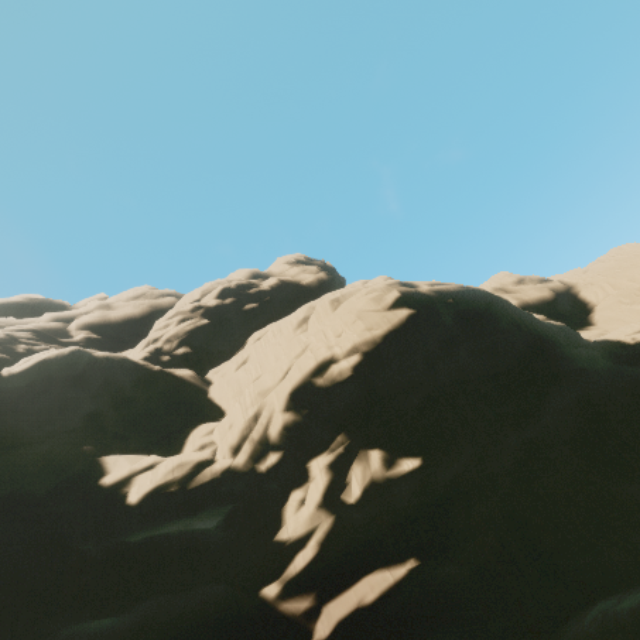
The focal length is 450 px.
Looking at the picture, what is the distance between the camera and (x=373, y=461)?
32.1 meters

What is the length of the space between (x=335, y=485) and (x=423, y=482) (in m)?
6.17

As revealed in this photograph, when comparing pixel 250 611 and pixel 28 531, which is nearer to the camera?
pixel 250 611

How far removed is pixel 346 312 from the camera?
42.1 metres

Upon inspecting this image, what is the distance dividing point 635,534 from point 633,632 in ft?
19.5

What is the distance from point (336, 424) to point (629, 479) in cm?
2362

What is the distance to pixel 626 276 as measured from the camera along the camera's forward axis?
67.4 m

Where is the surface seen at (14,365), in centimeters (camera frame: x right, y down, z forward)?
(-3195, 468, 5116)

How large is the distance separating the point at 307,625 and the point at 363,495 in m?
8.16

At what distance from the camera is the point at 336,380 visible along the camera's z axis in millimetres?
35596

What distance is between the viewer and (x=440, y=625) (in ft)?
90.2

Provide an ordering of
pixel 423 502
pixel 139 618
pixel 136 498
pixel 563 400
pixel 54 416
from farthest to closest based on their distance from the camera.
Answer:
pixel 54 416, pixel 563 400, pixel 136 498, pixel 423 502, pixel 139 618

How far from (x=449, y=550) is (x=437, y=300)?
897 inches

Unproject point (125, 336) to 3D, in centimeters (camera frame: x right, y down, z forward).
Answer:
(-2949, 248, 7252)

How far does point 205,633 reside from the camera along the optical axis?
25.5 m

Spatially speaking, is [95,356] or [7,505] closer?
[7,505]

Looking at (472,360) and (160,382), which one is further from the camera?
(160,382)

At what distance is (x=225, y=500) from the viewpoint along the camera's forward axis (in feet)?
113

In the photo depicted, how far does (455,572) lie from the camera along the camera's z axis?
2994 centimetres

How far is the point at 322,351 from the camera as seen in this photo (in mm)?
38007

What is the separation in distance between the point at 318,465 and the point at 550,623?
672 inches

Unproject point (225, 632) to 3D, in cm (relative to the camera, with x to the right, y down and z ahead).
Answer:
(-498, 1693, 2572)

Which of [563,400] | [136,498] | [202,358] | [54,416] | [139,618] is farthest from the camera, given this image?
[202,358]
